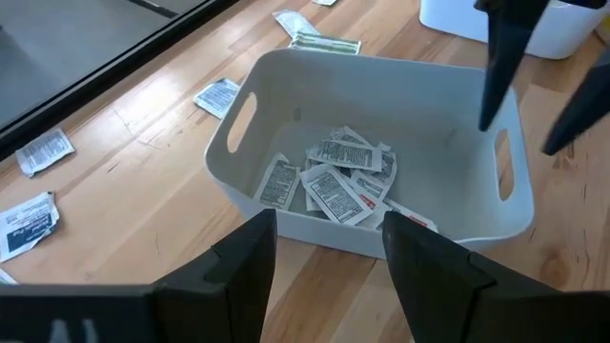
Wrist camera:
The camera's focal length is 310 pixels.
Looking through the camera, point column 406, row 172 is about 263 millimeters away.
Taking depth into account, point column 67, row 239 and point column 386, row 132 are 300 millimeters apart.
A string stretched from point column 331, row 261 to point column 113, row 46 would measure 2399 millimeters.
